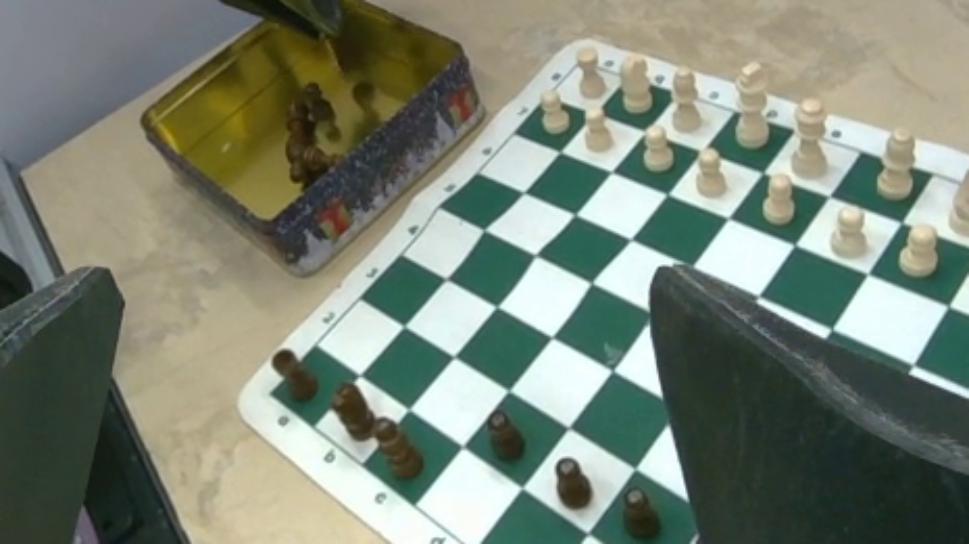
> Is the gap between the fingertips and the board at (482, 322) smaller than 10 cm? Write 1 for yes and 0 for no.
0
